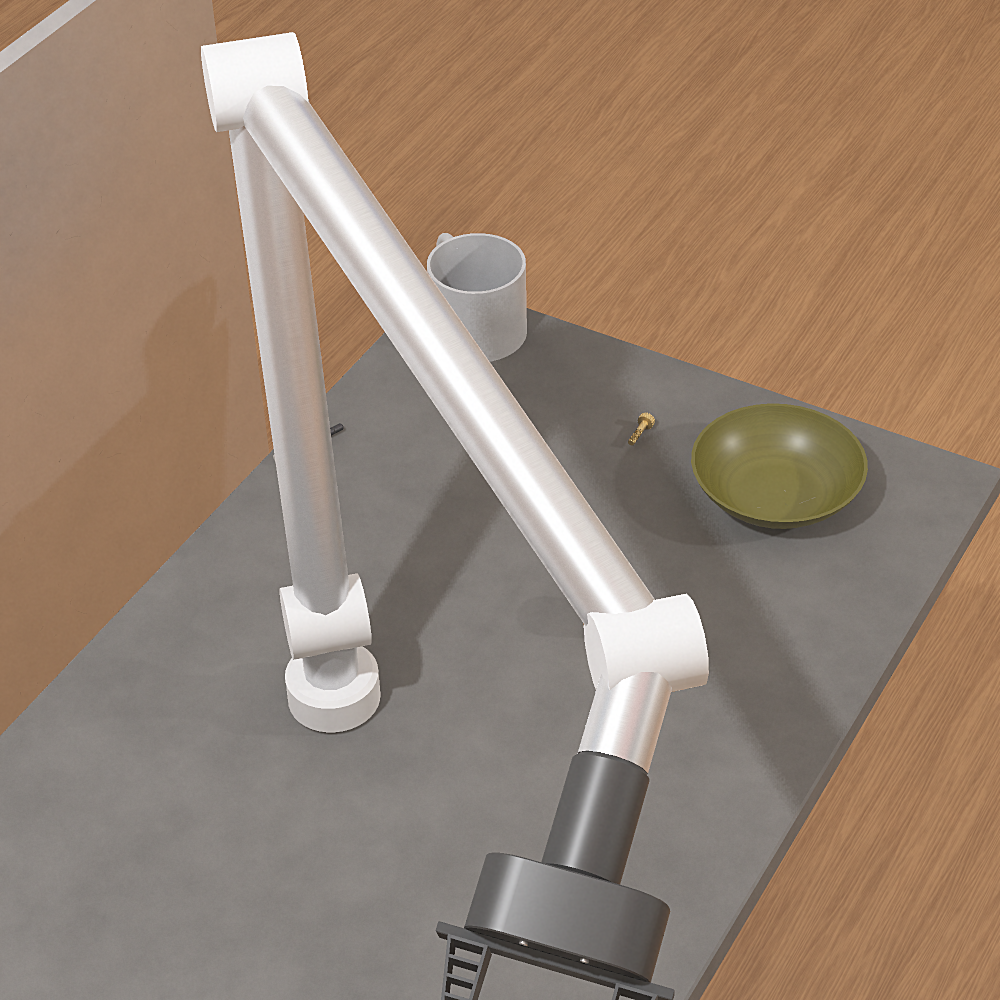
From where the picture was taken, the mug at column 478, row 272 is about 2.02 m away.
Taking depth into account, the spot at pixel column 430, row 415 and the bolt at column 643, row 425 are 0.19 m apart.
The range from the camera to the spot at pixel column 651, row 782 is 1.63 m.
